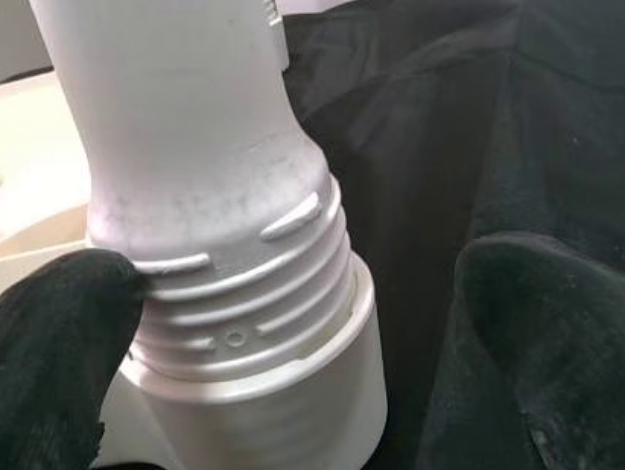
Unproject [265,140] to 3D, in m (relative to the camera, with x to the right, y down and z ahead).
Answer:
(-0.008, -0.016, 0.106)

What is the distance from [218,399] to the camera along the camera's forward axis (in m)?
0.12

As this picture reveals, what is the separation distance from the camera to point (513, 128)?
0.29 metres

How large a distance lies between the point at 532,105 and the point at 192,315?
250mm

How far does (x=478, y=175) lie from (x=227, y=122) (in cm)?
18.4

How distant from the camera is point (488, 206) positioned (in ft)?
0.80

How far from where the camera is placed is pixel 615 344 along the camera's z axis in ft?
0.23

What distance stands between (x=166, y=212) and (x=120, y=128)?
16mm

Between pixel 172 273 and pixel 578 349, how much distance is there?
0.204ft

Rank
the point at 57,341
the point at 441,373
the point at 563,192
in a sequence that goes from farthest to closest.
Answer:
the point at 563,192 > the point at 441,373 > the point at 57,341

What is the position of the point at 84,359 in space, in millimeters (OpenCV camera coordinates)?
(-28, 16, 75)

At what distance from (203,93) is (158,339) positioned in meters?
0.05

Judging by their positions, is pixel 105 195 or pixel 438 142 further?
pixel 438 142

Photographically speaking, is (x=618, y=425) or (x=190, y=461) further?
(x=190, y=461)

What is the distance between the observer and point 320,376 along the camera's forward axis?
0.393ft

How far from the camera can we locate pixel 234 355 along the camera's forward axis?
114 mm

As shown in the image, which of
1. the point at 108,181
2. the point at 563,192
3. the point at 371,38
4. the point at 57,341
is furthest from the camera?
the point at 371,38

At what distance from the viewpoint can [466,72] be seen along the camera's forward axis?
356mm

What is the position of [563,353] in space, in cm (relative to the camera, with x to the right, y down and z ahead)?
(3.0, 1.4, 7.8)

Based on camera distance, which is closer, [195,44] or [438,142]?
[195,44]

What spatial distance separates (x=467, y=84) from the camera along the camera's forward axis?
0.34 m

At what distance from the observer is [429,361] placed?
16.7 cm
